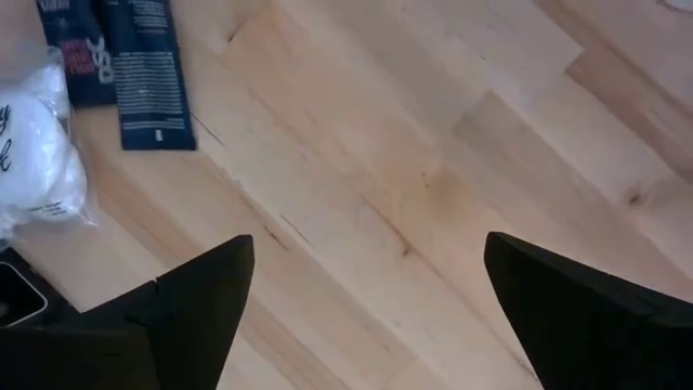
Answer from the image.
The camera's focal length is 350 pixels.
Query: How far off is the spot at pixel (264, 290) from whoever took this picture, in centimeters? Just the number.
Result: 21.4
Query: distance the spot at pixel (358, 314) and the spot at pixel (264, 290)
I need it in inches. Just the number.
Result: 2.3
